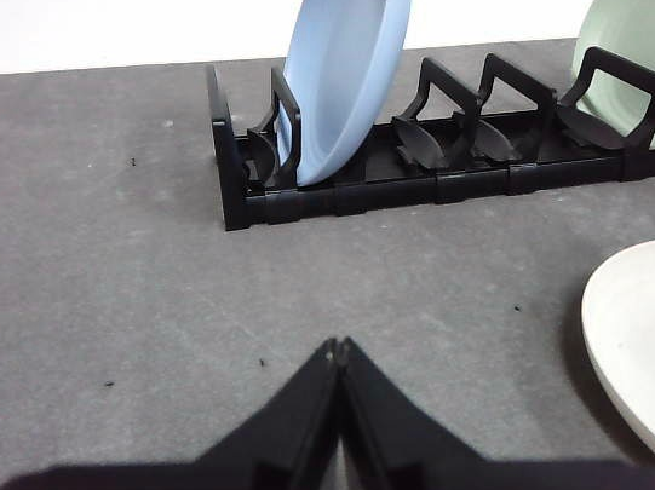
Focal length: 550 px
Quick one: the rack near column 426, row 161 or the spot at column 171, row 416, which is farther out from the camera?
The rack near column 426, row 161.

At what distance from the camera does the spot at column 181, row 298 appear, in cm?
31.4 centimeters.

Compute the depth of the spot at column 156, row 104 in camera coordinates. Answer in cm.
56.3 centimeters.

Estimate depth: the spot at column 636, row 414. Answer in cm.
21.8 centimeters.

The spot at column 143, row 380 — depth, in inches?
10.4 inches.

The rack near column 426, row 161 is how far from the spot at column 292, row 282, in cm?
15.7 centimeters.

